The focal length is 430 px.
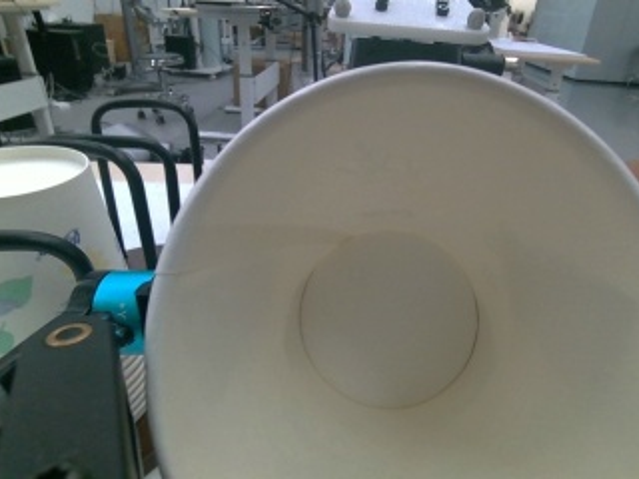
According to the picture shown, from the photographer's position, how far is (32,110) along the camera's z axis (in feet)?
7.182

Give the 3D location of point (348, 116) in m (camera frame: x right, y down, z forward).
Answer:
(0.005, -0.022, 0.076)

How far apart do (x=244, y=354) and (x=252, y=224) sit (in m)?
0.025

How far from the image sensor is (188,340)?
0.249 feet

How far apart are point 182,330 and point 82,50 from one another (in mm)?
3895

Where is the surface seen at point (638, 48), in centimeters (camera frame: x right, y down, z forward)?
(348.3, -208.6, 450.3)

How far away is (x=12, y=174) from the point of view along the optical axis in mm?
164

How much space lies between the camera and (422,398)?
93mm

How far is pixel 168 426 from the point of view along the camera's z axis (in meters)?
0.070

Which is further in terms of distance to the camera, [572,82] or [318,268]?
[572,82]

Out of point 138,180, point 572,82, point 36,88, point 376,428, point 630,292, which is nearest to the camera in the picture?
point 630,292

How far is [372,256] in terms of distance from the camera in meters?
0.092

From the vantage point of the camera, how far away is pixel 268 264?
86mm

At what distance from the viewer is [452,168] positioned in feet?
0.267

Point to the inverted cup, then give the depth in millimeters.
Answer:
(36,210), 150 millimeters

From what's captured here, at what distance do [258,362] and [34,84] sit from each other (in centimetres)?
263.5

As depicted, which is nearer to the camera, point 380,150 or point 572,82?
point 380,150

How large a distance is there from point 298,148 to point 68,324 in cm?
4.7
